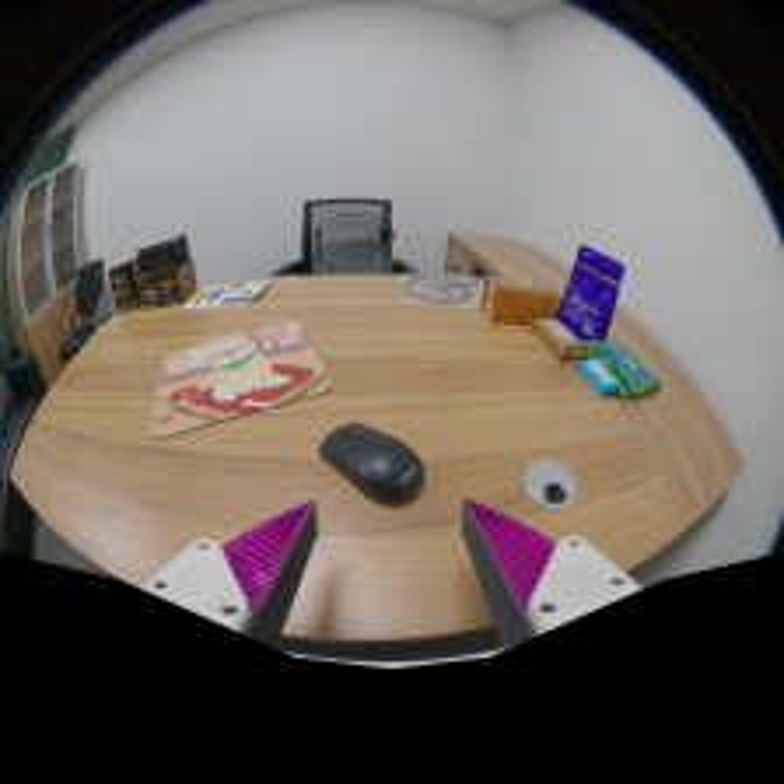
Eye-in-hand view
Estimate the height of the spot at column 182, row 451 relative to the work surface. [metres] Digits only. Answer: 0.000
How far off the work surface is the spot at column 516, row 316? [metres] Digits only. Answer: 0.018
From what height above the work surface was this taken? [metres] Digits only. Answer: 0.256
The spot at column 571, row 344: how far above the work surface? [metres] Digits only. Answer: 0.029
